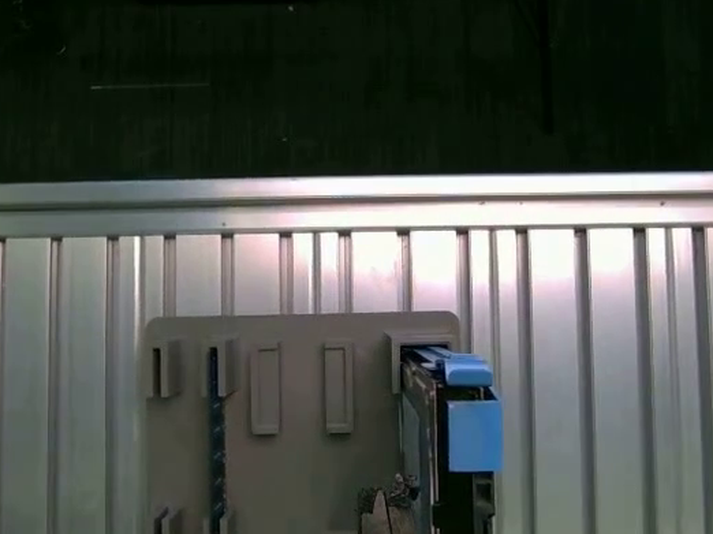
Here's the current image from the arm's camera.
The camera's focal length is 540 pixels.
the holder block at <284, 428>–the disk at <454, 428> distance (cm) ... 17.5
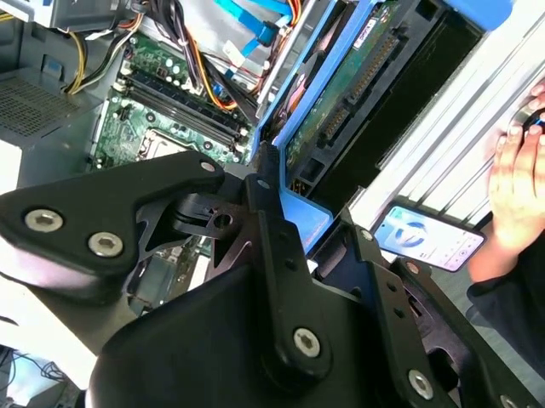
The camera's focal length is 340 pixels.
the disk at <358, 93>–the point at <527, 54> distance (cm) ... 37.9
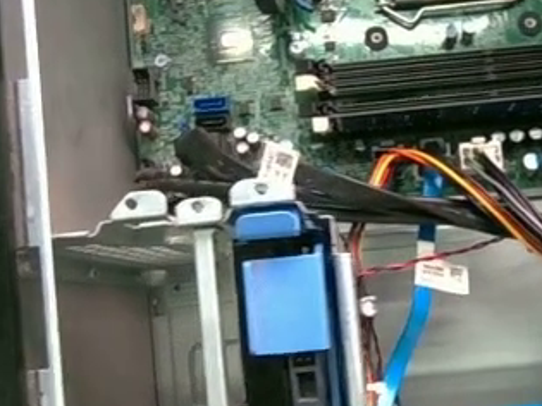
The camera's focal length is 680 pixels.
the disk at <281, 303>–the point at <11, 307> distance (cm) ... 6.8
